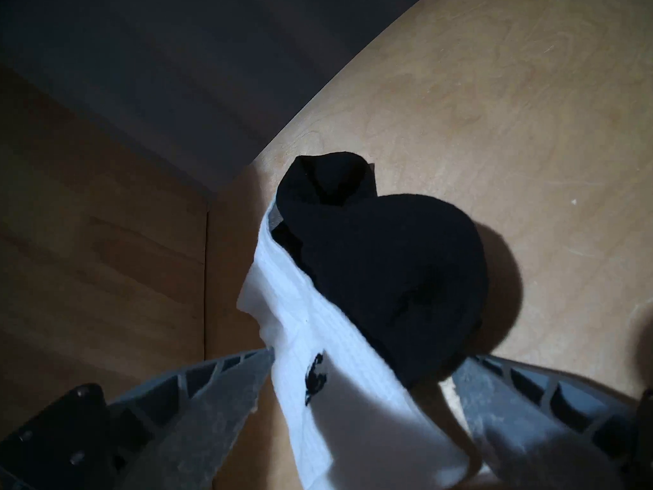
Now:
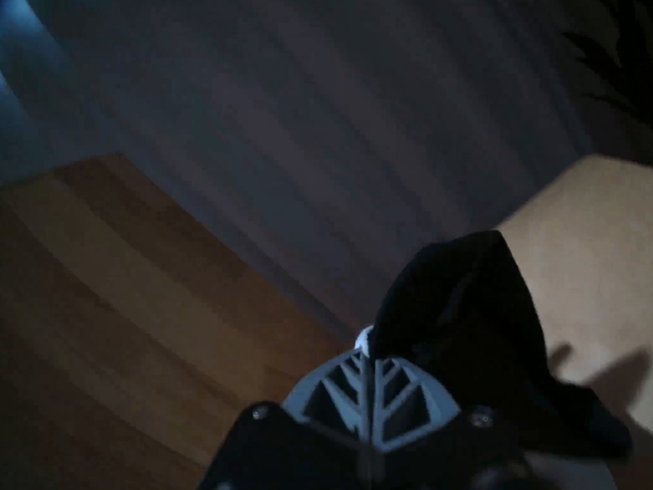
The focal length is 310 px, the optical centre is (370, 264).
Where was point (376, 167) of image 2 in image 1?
[257, 19]
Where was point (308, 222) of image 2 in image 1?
[182, 95]
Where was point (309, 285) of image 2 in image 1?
[196, 174]
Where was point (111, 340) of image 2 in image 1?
out of view
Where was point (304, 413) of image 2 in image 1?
on the gripper
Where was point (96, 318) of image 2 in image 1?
out of view
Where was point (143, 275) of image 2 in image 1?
out of view
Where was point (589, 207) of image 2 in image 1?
out of view
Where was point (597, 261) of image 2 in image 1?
[496, 27]
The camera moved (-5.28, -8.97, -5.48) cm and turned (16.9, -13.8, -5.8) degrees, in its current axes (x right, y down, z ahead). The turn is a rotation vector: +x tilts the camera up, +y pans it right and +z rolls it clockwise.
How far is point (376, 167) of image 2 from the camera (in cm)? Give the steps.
Same point in image 1: (257, 19)
Lens distortion: too large to triangulate
Depth by eye ≈ 85.7 cm
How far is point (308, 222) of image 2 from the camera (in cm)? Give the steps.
Same point in image 1: (182, 95)
Lens distortion: too large to triangulate
Depth by eye ≈ 91.6 cm
